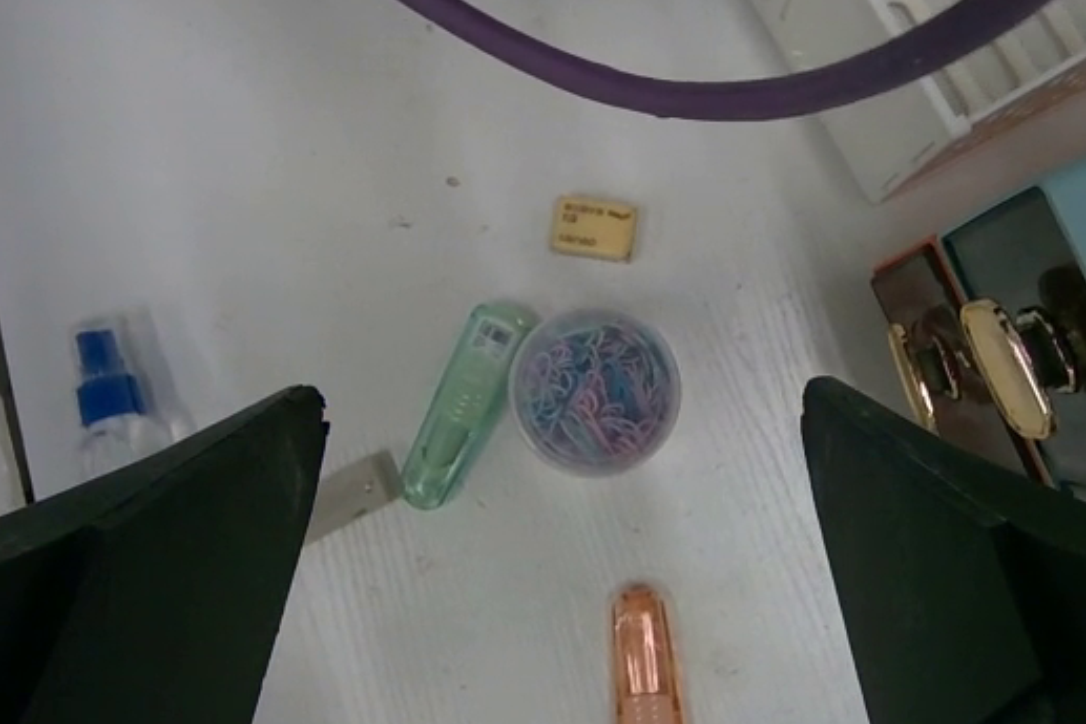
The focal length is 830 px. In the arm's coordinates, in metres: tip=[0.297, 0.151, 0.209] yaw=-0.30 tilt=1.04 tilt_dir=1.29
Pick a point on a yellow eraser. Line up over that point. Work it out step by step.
Yellow eraser: pixel (593, 227)
Spot straight below the gripper: (589, 417)
Offset right in the picture ≈ 0.001 m
Offset up in the picture ≈ 0.076 m
Picture right, in the arm's axes = (cos(yaw), sin(yaw)) = (cos(-0.30), sin(-0.30)) = (0.955, -0.296)
Picture up, in the arm's axes = (-sin(yaw), cos(yaw)) = (0.296, 0.955)
Move = offset right * picture right + offset up * picture up = 0.001 * (0.955, -0.296) + 0.076 * (0.296, 0.955) = (0.023, 0.072) m
Target = tip + move = (0.297, 0.151) + (0.023, 0.072) = (0.320, 0.223) m
Distance to move = sqrt(0.023^2 + 0.072^2) = 0.076 m
Lined up before moving (within 0.02 m)? 0.076 >= 0.02, so no
